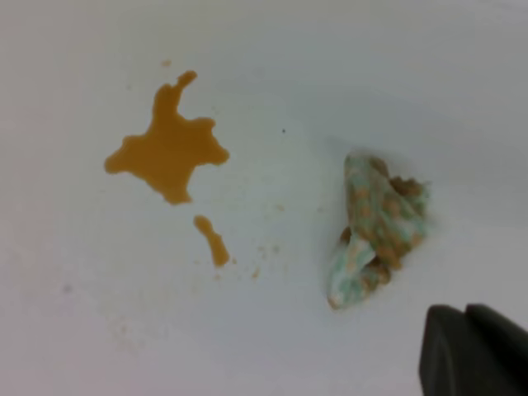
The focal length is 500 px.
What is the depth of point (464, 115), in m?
0.44
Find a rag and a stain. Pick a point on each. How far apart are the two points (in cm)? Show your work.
Rag: at (375, 227), depth ≈ 36.5 cm
Stain: at (169, 148), depth ≈ 43.2 cm
Difference in the image plane ≈ 17.4 cm
Depth difference = 43.2 - 36.5 = 6.7 cm
Distance = √(difference in the image plane² + depth difference²) = √(17.4² + 6.7²) = 18.6 cm
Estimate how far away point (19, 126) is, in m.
0.44
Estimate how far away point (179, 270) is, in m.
0.39
